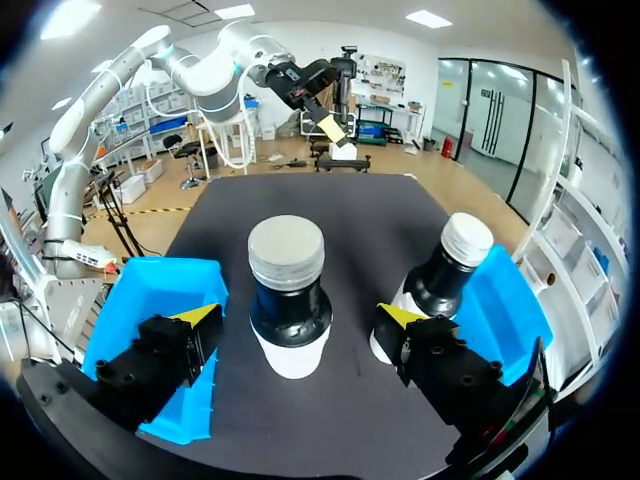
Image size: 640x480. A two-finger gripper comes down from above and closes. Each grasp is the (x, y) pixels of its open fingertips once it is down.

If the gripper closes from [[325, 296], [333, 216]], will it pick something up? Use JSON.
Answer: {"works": false, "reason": "slips"}

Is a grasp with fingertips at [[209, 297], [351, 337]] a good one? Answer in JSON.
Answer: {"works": false, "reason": "slips"}

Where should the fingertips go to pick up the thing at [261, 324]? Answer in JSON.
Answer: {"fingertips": [[245, 304], [331, 258]]}

